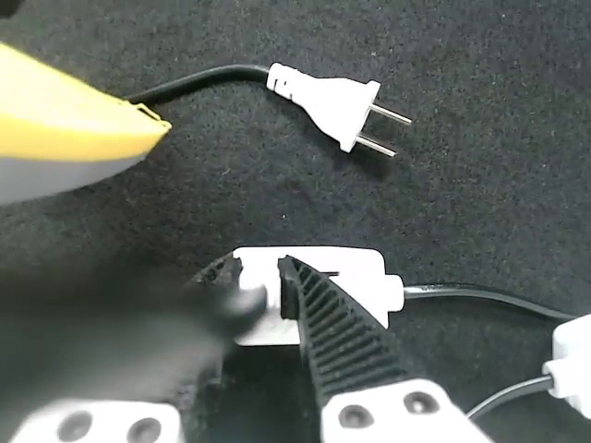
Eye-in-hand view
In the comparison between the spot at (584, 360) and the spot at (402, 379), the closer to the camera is the spot at (402, 379).
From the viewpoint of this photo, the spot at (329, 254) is 13.6 cm away.
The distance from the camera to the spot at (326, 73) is 15.8 cm.
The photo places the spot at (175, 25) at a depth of 15.4 cm.
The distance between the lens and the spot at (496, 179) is 16.0 cm.
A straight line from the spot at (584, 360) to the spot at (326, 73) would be 12.9 cm long.
